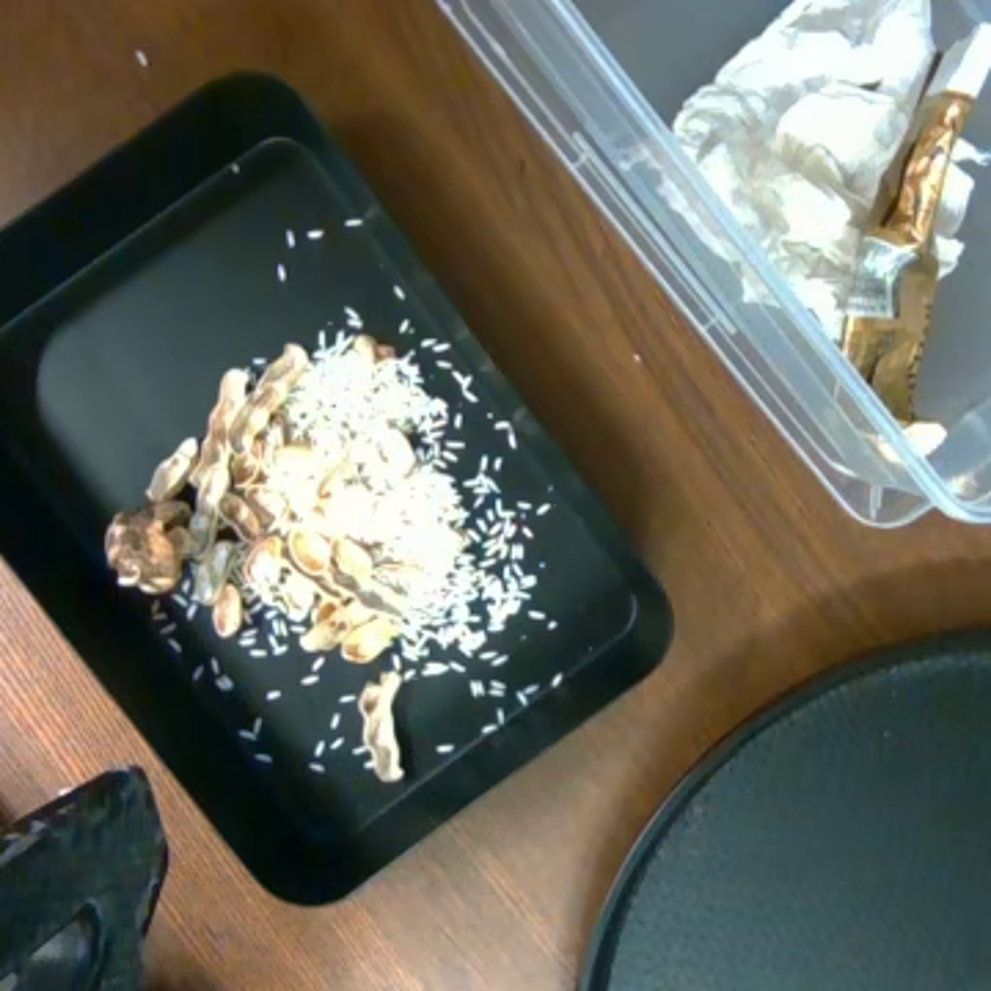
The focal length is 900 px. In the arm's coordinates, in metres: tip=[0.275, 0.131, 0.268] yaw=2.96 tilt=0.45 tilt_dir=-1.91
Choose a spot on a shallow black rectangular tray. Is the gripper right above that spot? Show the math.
Shallow black rectangular tray: pixel (53, 356)
Where the gripper would land: (544, 572)
Error right in the picture ≈ -0.199 m
Error up in the picture ≈ 0.087 m
Picture right, in the arm's axes = (cos(yaw), sin(yaw)) = (cos(2.96), sin(2.96)) = (-0.984, 0.181)
Picture up, in the arm's axes = (-sin(yaw), cos(yaw)) = (-0.181, -0.984)
Move = error right × picture right + error up × picture up = -0.199 × (-0.984, 0.181) + 0.087 × (-0.181, -0.984) = (0.180, -0.122) m
New position = tip + move = (0.275, 0.131) + (0.180, -0.122) = (0.455, 0.009) m
Length of the move = √(0.180² + (-0.122)²) = 0.217 m
Lined up (within 0.02 m)? 0.217 ≥ 0.02, so no
